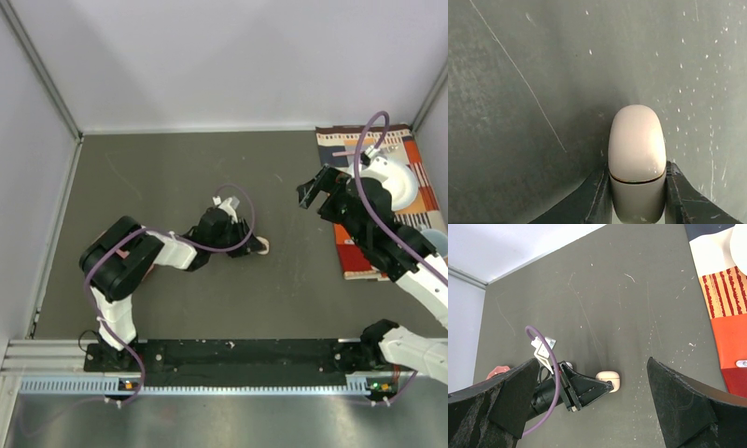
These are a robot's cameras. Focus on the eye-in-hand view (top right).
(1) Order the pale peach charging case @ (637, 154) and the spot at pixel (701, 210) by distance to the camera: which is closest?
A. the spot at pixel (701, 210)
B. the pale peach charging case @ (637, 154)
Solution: A
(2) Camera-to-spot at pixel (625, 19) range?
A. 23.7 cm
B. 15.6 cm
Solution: B
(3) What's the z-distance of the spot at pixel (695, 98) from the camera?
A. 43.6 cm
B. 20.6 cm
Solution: B
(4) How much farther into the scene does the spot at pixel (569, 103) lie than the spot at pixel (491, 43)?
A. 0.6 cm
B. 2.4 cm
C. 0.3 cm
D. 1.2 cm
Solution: B
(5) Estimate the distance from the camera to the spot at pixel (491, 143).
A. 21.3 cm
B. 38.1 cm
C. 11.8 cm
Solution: C
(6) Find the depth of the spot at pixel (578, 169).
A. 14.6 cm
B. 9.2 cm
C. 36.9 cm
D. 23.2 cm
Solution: A
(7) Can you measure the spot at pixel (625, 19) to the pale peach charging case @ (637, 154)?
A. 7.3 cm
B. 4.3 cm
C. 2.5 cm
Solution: A
